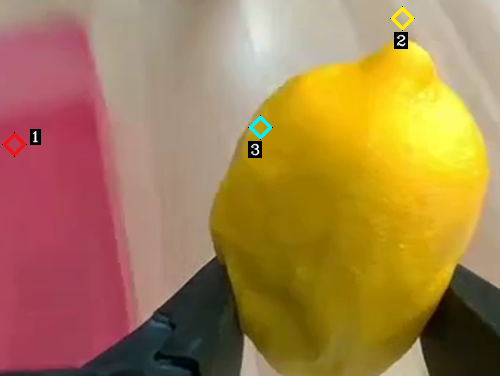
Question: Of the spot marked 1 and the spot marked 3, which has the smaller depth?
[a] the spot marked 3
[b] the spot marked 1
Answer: [a] the spot marked 3

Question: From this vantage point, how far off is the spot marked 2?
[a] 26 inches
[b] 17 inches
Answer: [b] 17 inches

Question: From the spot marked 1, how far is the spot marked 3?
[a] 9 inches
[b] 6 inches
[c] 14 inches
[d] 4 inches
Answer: [c] 14 inches

